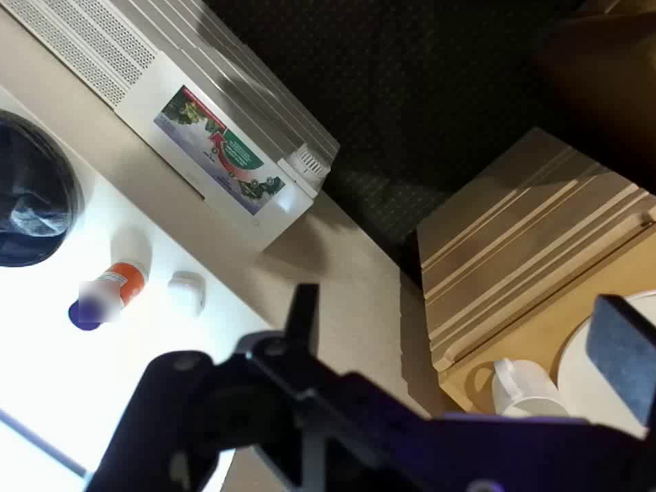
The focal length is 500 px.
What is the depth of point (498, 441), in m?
0.09
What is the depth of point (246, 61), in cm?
102.4
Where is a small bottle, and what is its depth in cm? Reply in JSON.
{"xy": [108, 294], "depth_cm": 56.1}
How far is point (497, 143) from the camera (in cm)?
133.4
